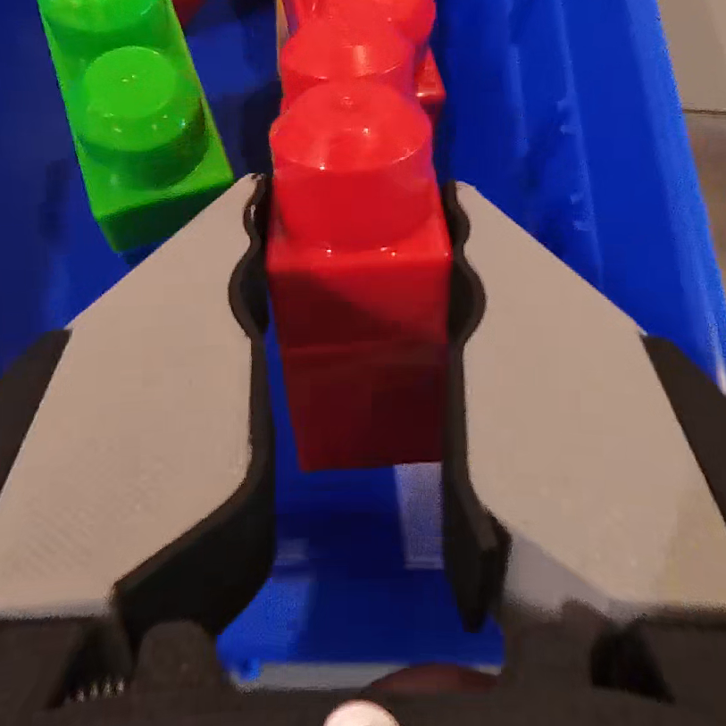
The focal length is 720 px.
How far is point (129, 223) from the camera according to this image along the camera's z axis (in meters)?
0.156

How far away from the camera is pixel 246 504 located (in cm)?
7.4

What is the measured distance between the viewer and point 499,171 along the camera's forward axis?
0.187 metres

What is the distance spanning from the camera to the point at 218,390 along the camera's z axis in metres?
0.086

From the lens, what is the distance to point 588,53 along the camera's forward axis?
14.3 cm

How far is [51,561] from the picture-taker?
0.228 ft
